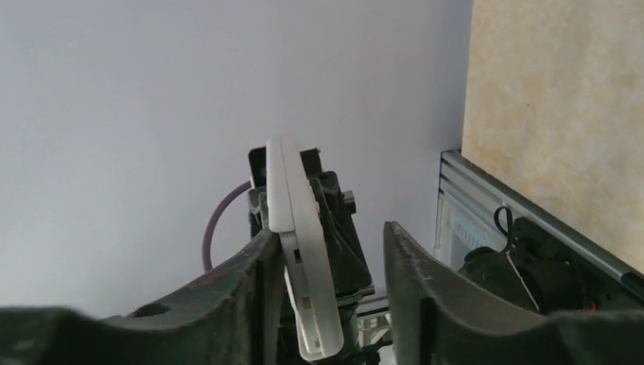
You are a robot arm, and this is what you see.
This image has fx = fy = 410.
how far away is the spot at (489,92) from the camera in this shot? By my estimate, the spot at (489,92) is 55 centimetres from the camera.
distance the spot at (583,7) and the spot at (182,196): The actual distance between the spot at (583,7) and the spot at (182,196) is close to 56 centimetres.
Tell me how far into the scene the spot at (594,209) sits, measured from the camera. From the viewpoint of this photo, the spot at (594,209) is 41 centimetres away.
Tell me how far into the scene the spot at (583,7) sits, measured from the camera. The spot at (583,7) has a depth from the camera of 38 centimetres.
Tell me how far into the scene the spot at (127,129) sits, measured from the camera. Measured from the camera, the spot at (127,129) is 57 centimetres away.
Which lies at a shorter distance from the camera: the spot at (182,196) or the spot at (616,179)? Out of the spot at (182,196) and the spot at (616,179), closest to the camera is the spot at (616,179).
